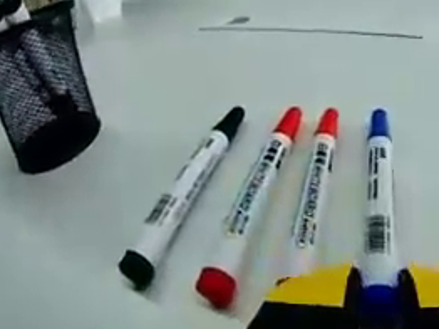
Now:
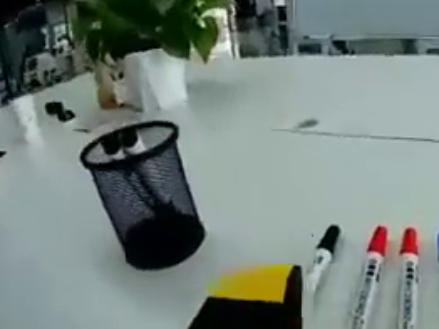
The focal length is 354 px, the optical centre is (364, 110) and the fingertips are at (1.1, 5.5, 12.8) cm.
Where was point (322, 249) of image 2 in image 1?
[217, 131]
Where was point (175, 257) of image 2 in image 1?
[66, 156]
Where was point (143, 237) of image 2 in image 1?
[38, 141]
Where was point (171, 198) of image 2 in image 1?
[68, 93]
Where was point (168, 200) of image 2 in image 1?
[64, 94]
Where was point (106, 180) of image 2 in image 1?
out of view
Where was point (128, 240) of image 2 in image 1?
[23, 146]
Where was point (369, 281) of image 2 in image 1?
[266, 166]
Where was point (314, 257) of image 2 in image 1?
[204, 140]
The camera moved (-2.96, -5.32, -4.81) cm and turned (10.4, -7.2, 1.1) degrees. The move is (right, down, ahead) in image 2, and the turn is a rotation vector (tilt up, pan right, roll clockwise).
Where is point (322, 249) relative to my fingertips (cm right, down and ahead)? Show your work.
Same point in image 1: (217, 131)
Lens distortion: too large to triangulate
Estimated depth ≈ 24.2 cm
Right of the camera ≈ -3.0 cm
Down from the camera ≈ 10.1 cm
From the fingertips = (right, down, depth) − fingertips = (-3.0, 10.1, 24.2) − (1.1, 5.5, 12.8) = (-4.1, 4.6, 11.4) cm
Would closing now pinch that exact spot? no
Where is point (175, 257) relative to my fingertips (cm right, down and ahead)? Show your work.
Same point in image 1: (66, 156)
Lens distortion: too large to triangulate
Estimated depth ≈ 23.7 cm
Right of the camera ≈ -15.2 cm
Down from the camera ≈ 11.9 cm
From the fingertips = (right, down, depth) − fingertips = (-15.2, 11.9, 23.7) − (1.1, 5.5, 12.8) = (-16.3, 6.4, 10.9) cm
Would closing now pinch that exact spot? no
